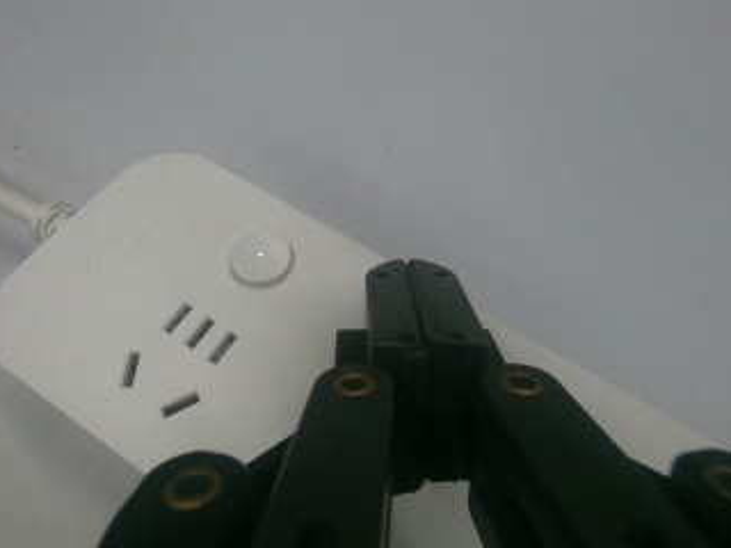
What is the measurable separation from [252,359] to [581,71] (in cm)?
17.7

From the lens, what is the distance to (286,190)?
0.165 metres

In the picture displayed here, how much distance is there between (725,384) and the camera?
0.472 feet

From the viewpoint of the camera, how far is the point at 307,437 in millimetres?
60

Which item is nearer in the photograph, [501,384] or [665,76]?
[501,384]

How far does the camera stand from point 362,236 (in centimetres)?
15.8

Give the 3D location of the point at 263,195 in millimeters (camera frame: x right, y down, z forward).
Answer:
(-26, -20, 125)

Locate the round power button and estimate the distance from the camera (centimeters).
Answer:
[259, 259], 11.5 centimeters

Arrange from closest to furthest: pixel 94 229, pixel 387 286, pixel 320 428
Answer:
pixel 320 428 → pixel 387 286 → pixel 94 229

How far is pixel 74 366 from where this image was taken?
10.2cm

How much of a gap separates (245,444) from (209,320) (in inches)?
1.10

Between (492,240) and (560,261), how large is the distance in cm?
2.2

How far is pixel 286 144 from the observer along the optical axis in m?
0.174

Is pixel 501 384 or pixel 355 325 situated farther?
pixel 355 325

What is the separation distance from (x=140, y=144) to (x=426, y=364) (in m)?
0.142

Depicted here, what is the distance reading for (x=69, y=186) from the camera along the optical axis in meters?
0.160

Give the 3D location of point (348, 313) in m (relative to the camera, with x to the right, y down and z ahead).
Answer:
(-0.004, 0.009, 0.110)

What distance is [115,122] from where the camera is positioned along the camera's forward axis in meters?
0.174
